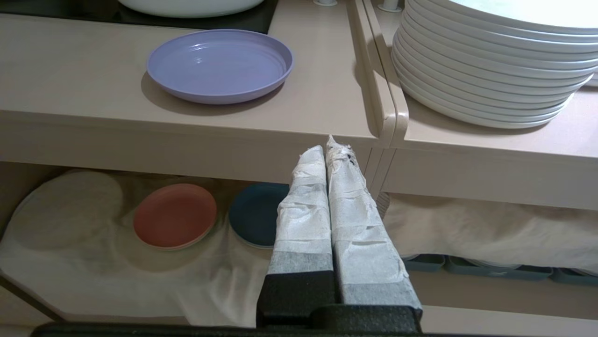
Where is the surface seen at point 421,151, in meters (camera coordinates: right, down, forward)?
(0.141, -0.021, 0.351)

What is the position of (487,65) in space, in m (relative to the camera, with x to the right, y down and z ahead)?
(0.195, -0.109, 0.311)

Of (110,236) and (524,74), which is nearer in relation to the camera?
(524,74)

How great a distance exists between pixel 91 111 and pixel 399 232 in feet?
1.868

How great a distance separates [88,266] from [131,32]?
51.3cm

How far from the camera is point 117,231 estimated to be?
71.1 centimetres

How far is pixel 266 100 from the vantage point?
1.257 feet

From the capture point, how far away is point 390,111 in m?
0.344

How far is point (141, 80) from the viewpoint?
40.1 cm

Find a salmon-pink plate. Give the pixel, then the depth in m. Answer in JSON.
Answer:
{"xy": [175, 216], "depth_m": 0.749}

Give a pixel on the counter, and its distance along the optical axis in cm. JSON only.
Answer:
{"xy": [261, 128], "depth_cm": 34.4}

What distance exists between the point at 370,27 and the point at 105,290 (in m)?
0.795

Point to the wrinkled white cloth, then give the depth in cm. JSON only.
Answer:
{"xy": [219, 285], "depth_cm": 67.2}

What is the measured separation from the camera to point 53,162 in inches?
15.80

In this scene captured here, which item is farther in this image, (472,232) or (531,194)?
(472,232)

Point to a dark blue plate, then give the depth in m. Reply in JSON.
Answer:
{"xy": [256, 213], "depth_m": 0.750}

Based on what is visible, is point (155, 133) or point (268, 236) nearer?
point (155, 133)

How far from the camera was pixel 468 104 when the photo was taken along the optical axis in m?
0.347

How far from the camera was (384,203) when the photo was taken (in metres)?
0.557

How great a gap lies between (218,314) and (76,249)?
1.172ft

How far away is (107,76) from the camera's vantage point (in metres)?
0.403
